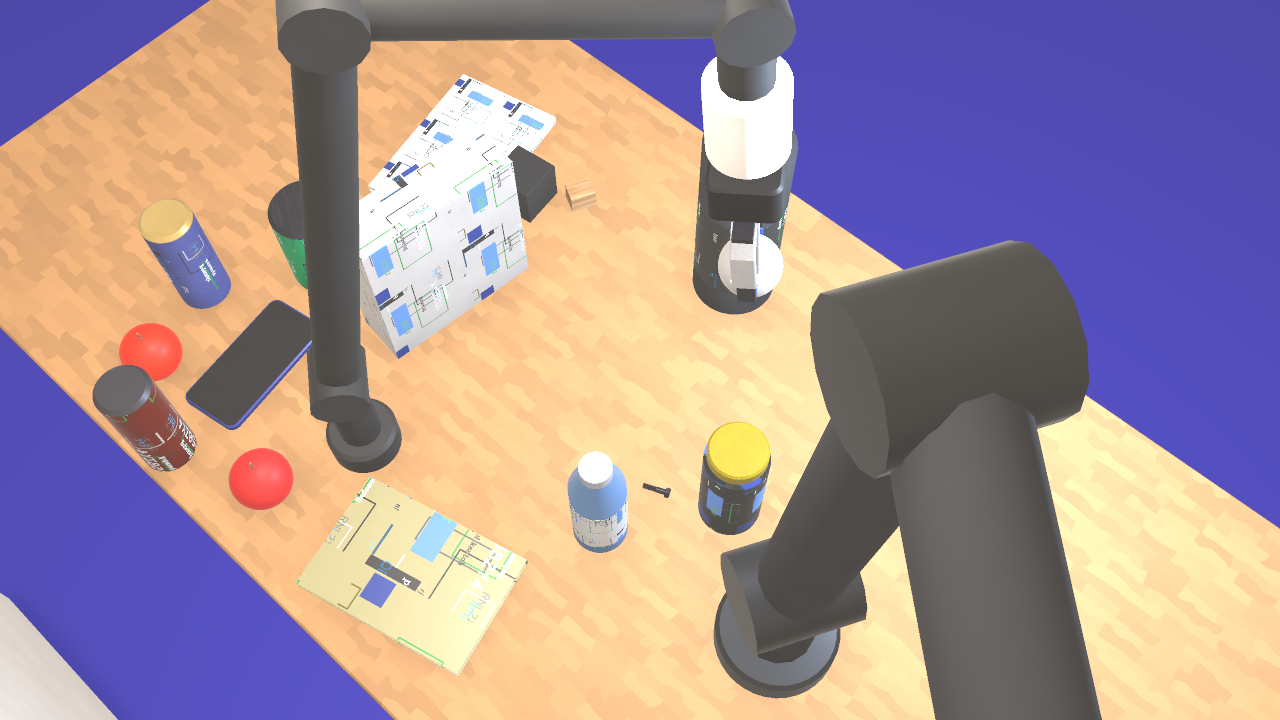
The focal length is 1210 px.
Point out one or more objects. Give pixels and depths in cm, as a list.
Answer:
- can (144, 417): 110.6 cm
- block (532, 182): 130.9 cm

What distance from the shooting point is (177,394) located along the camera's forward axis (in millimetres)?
1244

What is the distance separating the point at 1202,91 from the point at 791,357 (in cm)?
162.5

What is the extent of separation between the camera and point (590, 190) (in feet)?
4.390

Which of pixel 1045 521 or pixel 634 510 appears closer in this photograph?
pixel 1045 521

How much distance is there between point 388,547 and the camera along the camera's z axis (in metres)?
1.155

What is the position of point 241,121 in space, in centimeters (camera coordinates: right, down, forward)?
(-46.6, -27.9, 141.4)

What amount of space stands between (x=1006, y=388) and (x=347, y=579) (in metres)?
0.784

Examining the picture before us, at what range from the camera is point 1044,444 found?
1.216 metres

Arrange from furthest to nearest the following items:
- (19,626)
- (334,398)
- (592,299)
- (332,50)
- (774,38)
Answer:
(19,626) > (592,299) > (334,398) > (774,38) > (332,50)

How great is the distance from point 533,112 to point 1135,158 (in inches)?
57.32

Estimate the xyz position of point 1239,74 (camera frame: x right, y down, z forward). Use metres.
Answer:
(1.222, -0.582, 2.465)

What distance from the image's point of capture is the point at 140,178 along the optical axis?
54.12 inches

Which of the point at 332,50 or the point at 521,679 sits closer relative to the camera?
the point at 332,50

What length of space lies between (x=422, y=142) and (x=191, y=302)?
1.026 feet

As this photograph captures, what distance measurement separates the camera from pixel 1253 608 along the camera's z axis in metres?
1.135

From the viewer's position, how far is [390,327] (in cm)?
120.9

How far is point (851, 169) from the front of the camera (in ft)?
7.717
